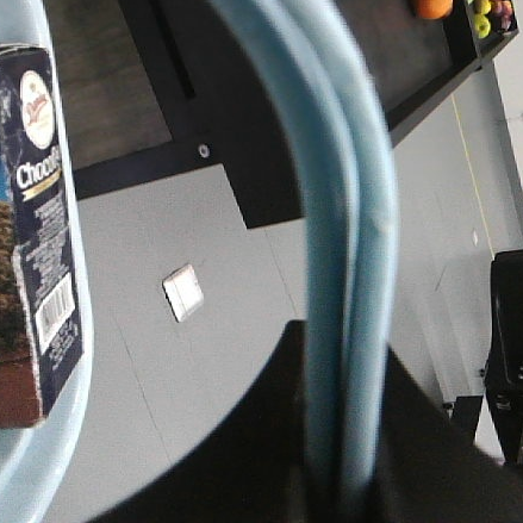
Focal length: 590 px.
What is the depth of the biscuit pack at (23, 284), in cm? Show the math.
Actual size ≈ 13.2 cm
Endpoints: (23, 45), (23, 425)
Size in pixels = 425 - 45 = 380 px
Depth = focal length · actual size / size in pixels = 590 · 13.2 / 380 = 20.5 cm
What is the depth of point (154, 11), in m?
0.60
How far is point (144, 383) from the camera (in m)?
1.37
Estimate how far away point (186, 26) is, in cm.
59.3
